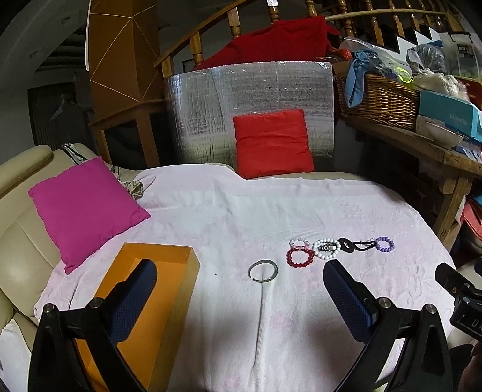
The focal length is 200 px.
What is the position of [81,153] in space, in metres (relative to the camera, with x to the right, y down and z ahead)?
(-0.914, -0.257, 0.831)

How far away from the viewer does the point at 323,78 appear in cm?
90.1

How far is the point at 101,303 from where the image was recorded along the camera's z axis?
59 millimetres

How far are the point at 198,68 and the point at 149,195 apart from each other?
2.660ft

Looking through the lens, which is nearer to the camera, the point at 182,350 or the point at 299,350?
the point at 299,350

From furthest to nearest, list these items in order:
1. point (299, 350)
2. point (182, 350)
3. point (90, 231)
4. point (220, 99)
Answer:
point (220, 99) > point (90, 231) > point (182, 350) > point (299, 350)

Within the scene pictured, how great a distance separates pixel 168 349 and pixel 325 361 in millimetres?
259

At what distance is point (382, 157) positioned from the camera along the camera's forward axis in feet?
3.134

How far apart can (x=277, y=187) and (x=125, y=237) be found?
592mm

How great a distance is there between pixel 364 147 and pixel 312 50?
693mm

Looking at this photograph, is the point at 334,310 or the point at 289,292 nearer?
the point at 334,310

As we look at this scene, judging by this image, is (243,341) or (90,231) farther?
(90,231)

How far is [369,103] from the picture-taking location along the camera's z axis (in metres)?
0.636

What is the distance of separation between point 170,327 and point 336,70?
1177mm

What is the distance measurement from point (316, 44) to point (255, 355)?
1.346 metres

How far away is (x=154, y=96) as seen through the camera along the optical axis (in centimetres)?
99.5

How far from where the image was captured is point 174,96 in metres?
1.052

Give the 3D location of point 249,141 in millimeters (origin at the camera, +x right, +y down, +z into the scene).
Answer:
(42, -296, 1036)

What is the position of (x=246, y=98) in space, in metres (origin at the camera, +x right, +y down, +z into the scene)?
(0.035, -0.565, 1.047)

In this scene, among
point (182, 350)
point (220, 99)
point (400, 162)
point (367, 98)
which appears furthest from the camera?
point (220, 99)

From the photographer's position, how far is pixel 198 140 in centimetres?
119.4

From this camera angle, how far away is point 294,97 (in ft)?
3.298

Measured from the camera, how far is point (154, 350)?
0.249 meters
